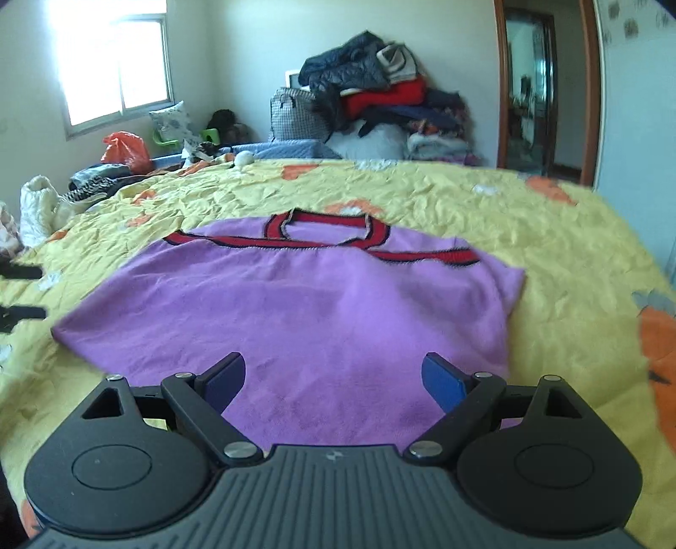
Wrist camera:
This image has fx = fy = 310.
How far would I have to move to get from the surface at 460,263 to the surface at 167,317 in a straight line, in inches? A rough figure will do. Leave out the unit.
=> 12
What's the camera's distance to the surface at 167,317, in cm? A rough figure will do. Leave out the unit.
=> 28
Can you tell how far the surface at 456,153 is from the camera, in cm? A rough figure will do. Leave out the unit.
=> 187
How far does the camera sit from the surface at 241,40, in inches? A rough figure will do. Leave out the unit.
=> 89
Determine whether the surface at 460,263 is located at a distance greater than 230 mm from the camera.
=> yes
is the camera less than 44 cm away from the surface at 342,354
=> yes
